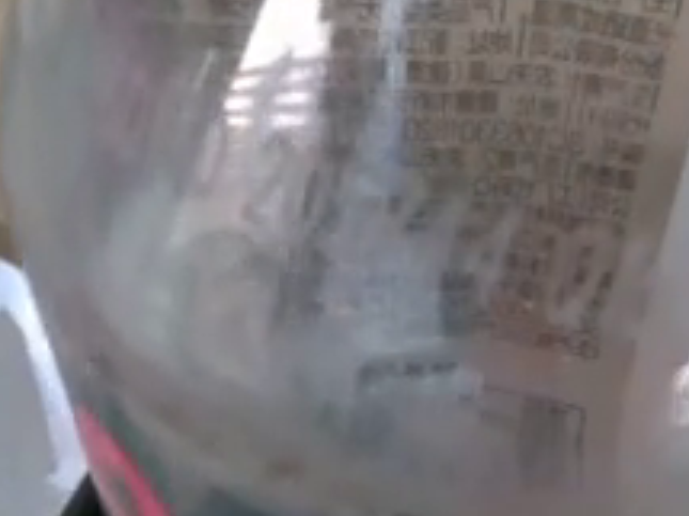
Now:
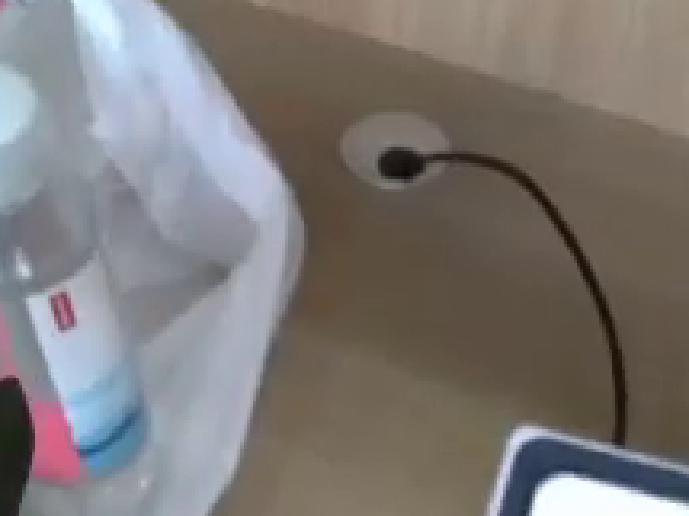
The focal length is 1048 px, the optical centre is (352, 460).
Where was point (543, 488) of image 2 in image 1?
out of view
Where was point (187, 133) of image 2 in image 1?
hidden
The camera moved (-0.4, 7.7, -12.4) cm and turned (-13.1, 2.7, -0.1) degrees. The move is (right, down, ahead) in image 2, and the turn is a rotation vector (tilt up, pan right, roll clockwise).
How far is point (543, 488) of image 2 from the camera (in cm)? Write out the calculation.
Match in image 1: out of view, so can't triangulate
Depth by eye ≈ 38.0 cm
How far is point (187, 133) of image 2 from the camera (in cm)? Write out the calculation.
Match in image 1: hidden, so can't triangulate
Depth by eye ≈ 46.3 cm
